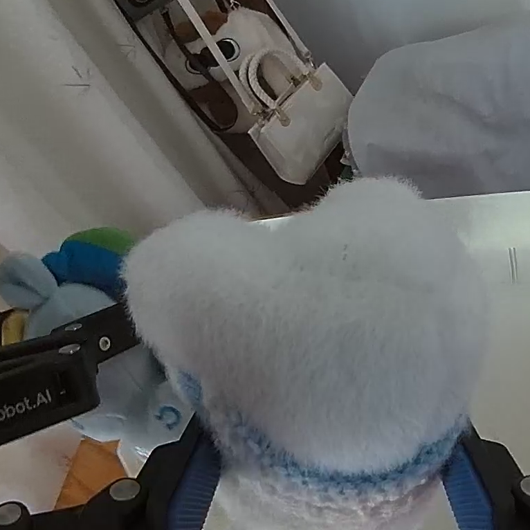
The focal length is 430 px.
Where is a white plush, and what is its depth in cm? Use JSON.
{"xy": [332, 331], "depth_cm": 7.9}
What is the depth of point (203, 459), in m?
0.087
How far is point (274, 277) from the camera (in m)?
0.085
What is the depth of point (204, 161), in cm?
62.8
